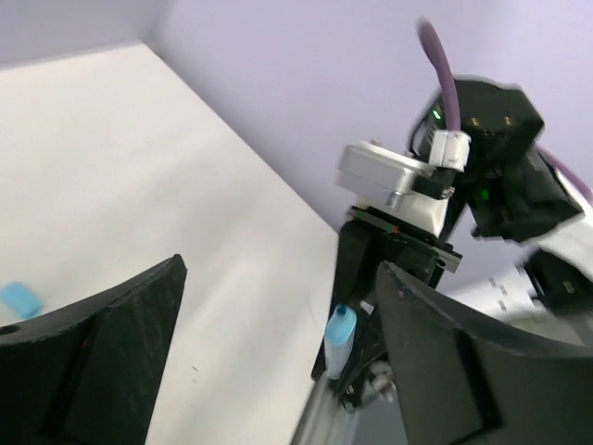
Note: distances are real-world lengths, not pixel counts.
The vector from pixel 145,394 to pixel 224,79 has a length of 803mm.
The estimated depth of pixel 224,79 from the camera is 810mm.
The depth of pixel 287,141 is 839mm.
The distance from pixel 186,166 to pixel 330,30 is 374mm.
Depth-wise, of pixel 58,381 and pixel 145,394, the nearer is pixel 58,381.
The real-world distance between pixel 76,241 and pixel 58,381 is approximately 479mm.
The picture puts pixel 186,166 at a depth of 675mm.
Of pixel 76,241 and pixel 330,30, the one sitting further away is pixel 330,30.
